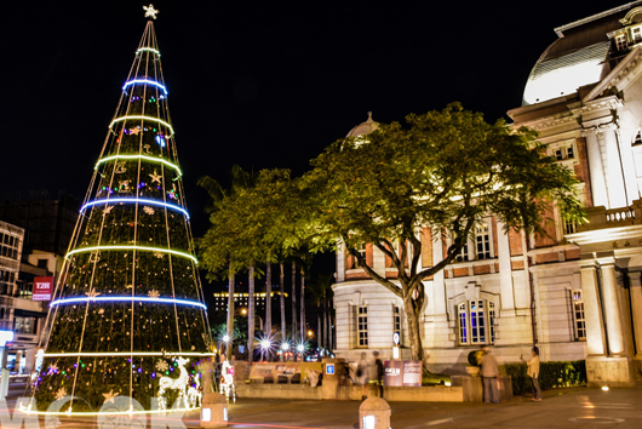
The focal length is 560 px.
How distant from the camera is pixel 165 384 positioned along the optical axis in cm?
1692

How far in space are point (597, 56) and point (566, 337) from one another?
54.0ft

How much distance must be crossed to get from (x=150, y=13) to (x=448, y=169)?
12.3 metres

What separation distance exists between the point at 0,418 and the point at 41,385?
4.36ft

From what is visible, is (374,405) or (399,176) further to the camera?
(399,176)

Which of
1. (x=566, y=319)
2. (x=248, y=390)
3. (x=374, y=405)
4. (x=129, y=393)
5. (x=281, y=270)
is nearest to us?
(x=374, y=405)

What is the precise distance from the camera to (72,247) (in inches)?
749

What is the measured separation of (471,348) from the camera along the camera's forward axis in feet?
107

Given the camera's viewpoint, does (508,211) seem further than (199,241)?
No

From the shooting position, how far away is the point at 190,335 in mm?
18396

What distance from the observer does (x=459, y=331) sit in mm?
33378

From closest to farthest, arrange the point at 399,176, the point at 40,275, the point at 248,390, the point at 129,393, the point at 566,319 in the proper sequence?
the point at 129,393
the point at 399,176
the point at 248,390
the point at 566,319
the point at 40,275

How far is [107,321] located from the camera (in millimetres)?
17186

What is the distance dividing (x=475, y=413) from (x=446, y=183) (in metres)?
8.19

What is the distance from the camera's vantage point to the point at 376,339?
3537cm

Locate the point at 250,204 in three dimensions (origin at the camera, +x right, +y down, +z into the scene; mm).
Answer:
(-2765, -402, 21990)

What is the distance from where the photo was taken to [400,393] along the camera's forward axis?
65.0 ft

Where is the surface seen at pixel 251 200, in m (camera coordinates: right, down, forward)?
(-2.73, -0.55, 22.05)

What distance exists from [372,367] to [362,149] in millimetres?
15301

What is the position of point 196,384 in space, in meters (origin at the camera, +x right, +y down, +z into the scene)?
(-4.00, 5.49, 18.17)

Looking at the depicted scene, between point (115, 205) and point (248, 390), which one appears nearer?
point (115, 205)

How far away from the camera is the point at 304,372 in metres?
24.5

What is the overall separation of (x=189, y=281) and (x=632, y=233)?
689 inches
